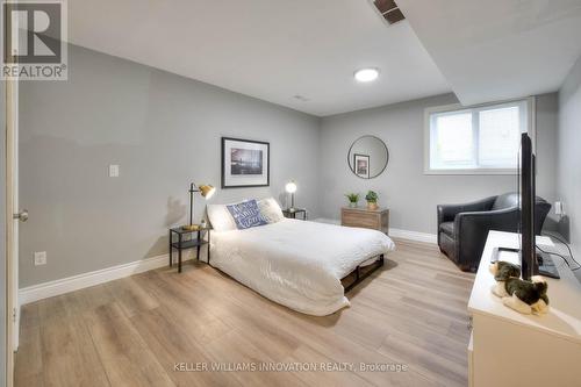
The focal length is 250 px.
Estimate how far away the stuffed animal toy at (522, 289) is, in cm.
102.3
